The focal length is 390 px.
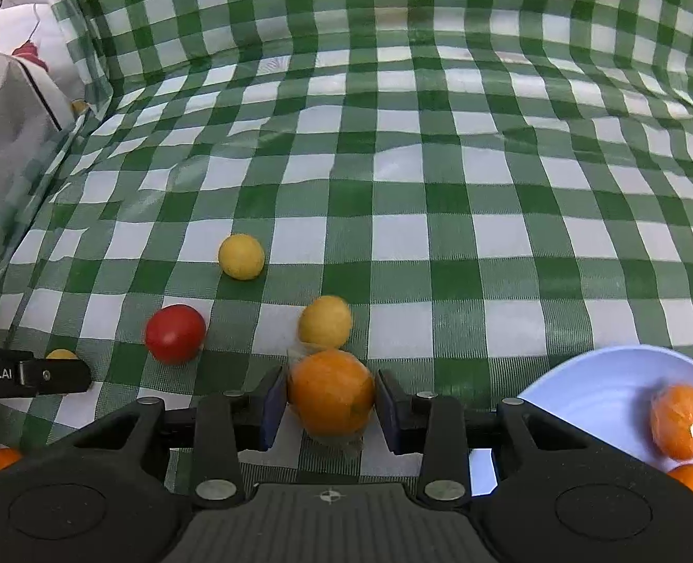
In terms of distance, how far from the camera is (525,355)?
179 mm

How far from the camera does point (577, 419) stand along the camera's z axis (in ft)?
0.501

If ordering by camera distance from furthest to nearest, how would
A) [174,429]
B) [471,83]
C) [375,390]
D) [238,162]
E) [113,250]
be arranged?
[471,83] > [238,162] > [113,250] > [375,390] > [174,429]

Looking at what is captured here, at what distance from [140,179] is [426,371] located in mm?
255

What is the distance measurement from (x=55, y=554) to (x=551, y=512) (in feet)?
0.243

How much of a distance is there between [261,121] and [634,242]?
0.971ft

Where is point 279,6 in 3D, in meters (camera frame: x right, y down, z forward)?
(-0.066, -0.285, 0.325)

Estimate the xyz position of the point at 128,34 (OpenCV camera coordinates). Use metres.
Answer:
(-0.247, -0.287, 0.328)

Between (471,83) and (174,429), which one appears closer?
(174,429)

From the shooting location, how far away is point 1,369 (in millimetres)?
103

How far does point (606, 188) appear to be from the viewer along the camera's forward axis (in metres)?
0.228

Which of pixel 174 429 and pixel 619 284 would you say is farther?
pixel 619 284

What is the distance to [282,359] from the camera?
7.67 inches

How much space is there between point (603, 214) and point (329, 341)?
0.648ft

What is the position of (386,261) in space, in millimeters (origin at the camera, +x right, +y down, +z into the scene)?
(23, -11, 218)

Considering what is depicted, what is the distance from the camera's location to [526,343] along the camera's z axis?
182 millimetres

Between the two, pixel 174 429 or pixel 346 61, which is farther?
pixel 346 61

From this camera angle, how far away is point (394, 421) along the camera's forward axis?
0.331ft

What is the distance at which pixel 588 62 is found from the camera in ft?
1.041

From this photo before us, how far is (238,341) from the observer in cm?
20.2

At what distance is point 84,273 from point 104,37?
0.316 metres

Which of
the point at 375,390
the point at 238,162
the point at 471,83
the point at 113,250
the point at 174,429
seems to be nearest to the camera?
the point at 174,429

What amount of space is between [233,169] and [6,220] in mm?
225
